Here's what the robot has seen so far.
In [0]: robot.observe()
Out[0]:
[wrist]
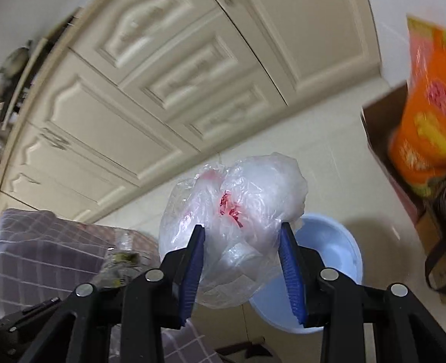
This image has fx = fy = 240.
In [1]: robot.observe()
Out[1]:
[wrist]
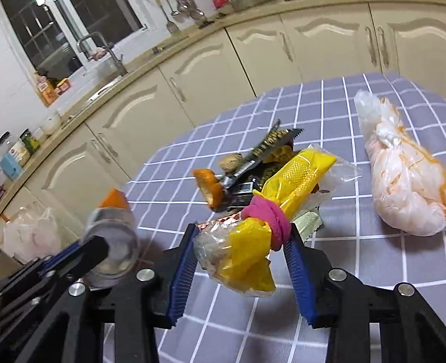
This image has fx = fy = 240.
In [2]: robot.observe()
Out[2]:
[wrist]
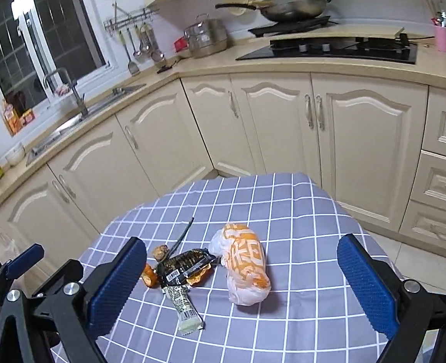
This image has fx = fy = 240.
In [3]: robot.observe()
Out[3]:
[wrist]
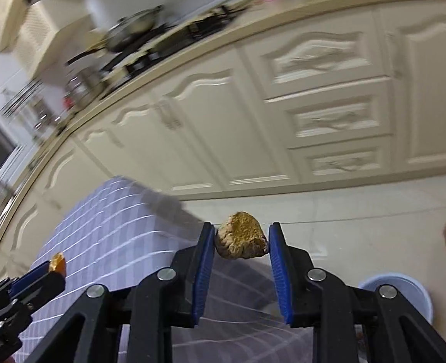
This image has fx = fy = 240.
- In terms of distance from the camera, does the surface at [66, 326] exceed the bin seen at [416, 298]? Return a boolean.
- False
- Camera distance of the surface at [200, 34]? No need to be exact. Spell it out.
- Eighty centimetres
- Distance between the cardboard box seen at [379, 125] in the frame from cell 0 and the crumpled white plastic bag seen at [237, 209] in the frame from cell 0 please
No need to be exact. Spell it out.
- Sixty-seven centimetres
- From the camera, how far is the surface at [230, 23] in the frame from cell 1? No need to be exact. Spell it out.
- One hundred six centimetres
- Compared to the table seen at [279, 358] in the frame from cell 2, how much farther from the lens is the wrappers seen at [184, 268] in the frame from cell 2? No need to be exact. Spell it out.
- Twelve centimetres
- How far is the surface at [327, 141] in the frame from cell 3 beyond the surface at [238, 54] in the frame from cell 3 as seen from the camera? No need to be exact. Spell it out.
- Sixteen centimetres
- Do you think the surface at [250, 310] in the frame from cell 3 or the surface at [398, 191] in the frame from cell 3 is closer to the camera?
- The surface at [250, 310] in the frame from cell 3
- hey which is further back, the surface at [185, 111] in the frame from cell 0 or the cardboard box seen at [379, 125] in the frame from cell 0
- The surface at [185, 111] in the frame from cell 0
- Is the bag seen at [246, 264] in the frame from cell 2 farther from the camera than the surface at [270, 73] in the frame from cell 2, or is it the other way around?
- The surface at [270, 73] in the frame from cell 2
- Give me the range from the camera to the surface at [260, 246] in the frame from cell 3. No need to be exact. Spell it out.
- Twelve centimetres
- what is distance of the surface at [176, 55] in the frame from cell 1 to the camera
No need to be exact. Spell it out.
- One hundred four centimetres
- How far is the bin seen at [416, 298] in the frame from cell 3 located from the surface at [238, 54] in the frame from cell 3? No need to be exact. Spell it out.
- Eighty-four centimetres
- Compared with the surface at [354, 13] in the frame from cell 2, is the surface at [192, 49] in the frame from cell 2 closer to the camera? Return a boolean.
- False
